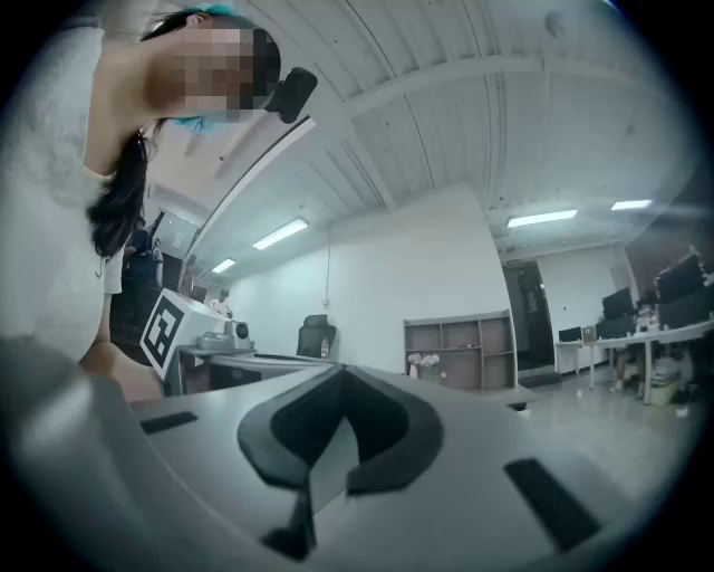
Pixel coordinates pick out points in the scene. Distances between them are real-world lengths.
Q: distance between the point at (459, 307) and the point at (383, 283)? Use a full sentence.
The real-world distance between the point at (459, 307) and the point at (383, 283) is approximately 0.82 m.

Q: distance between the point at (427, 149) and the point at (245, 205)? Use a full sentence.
The real-world distance between the point at (427, 149) and the point at (245, 205) is approximately 2.43 m.

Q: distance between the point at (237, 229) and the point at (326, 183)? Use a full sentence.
The real-world distance between the point at (237, 229) and the point at (326, 183) is approximately 1.86 m.

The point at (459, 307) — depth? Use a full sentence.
The z-distance from the camera to the point at (459, 307) is 1.40 m.

